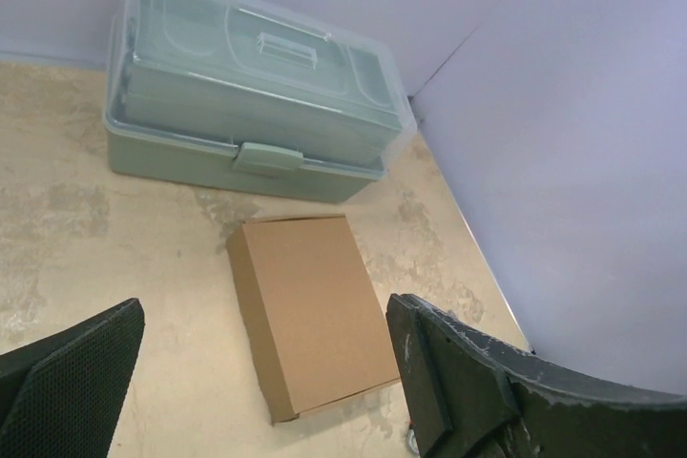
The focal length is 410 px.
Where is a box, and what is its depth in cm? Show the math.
Pixel: (322, 357)
Endpoints: (284, 217), (336, 403)
Apparent size = sqrt((336 - 284)^2 + (403 - 217)^2) = 193 px
Physical size ≈ 25.7 cm
Depth = focal length * physical size / apparent size = 410 * 25.7 / 193 = 54.6 cm
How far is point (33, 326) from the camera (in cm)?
45.2
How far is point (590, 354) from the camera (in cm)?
75.4
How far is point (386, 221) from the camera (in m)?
0.78
